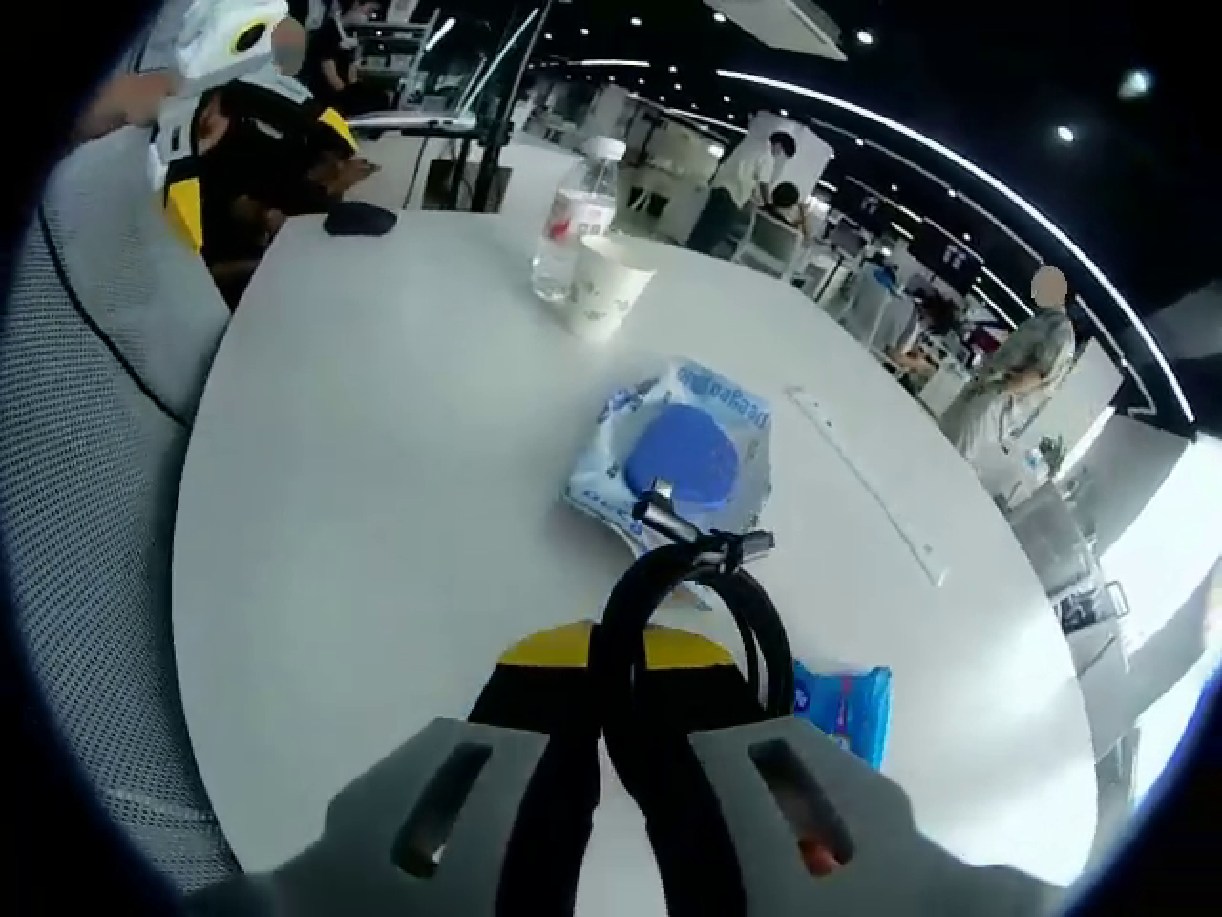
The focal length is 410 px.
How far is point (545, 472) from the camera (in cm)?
23.8
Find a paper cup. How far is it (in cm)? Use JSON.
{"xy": [613, 276], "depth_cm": 31.0}
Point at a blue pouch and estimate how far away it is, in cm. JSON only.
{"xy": [846, 705], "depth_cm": 16.0}
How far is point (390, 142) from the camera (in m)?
1.149
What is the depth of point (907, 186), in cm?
330.4
